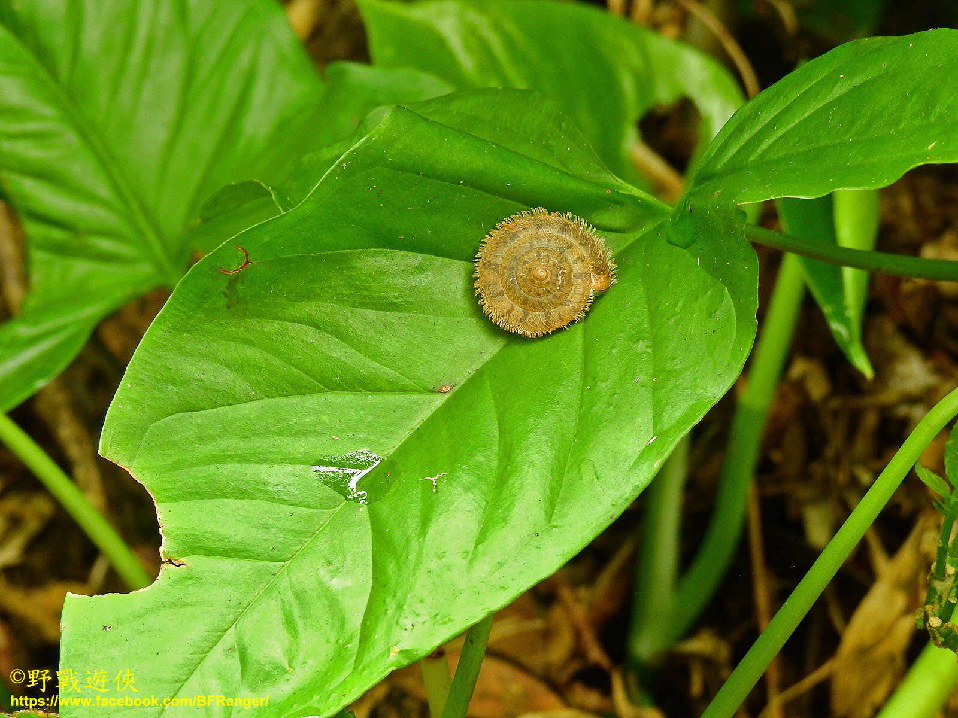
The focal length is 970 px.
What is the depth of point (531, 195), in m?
0.146
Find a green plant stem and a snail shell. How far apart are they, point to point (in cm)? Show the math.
Green plant stem: pixel (737, 459), depth ≈ 20.8 cm
Snail shell: pixel (541, 271), depth ≈ 14.4 cm
Offset in the image plane ≈ 5.7 cm
Depth offset = 20.8 − 14.4 = 6.4 cm
Distance = √(offset in the image plane² + depth offset²) = √(5.7² + 6.4²) = 8.6 cm
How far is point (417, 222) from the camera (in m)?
0.143
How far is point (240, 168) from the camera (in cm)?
20.6
